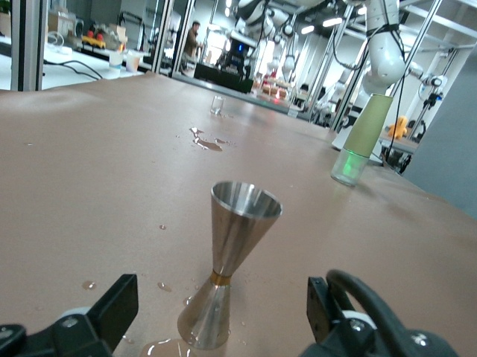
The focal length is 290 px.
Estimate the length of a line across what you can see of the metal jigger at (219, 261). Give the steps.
Physical size ≈ 12.5 cm
Edge pixels: (186, 340), (253, 185)
Size in pixels = √((253 − 186)² + (340 − 185)²) = 169 px
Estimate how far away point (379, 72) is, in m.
1.07
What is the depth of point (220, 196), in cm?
18.9
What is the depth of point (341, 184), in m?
0.74
